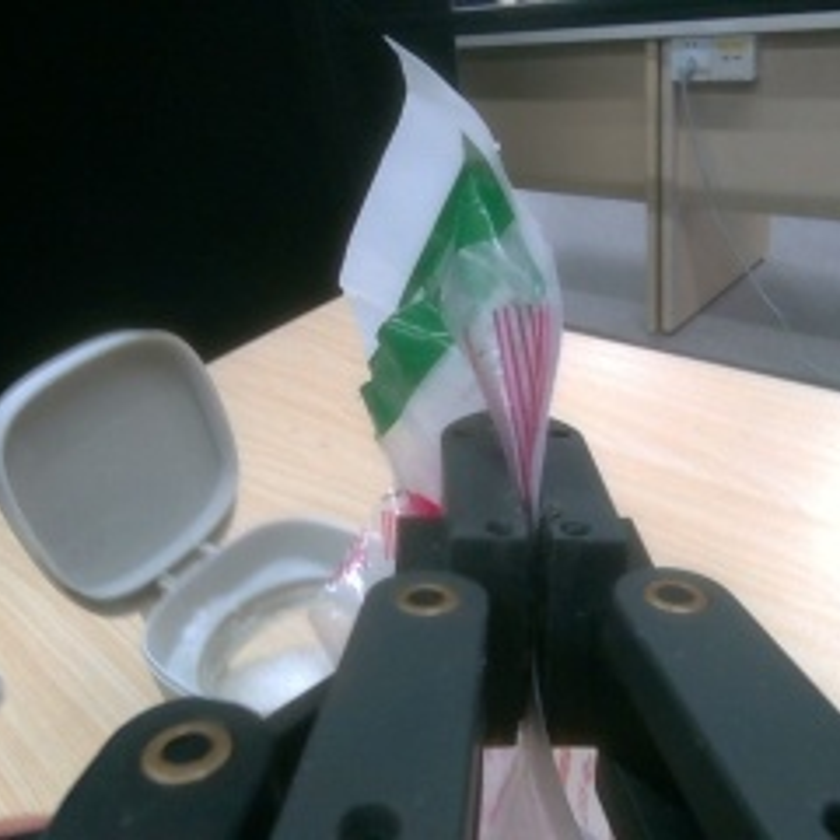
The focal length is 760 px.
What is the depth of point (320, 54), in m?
0.88
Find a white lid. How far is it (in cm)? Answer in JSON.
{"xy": [106, 439], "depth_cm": 23.0}
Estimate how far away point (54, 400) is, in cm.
21.3
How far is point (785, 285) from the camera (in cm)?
208.5
